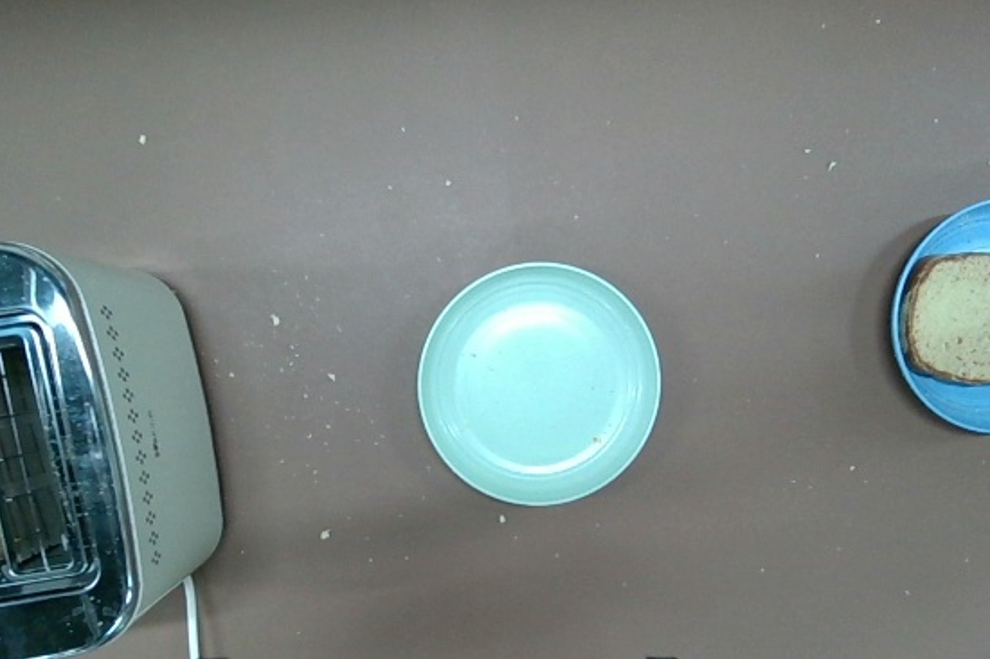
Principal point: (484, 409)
Assuming the axes x right, y down, z forward, what is the location of the toaster in centimetres relative to the camera? -> -24.3, -2.8, 39.6
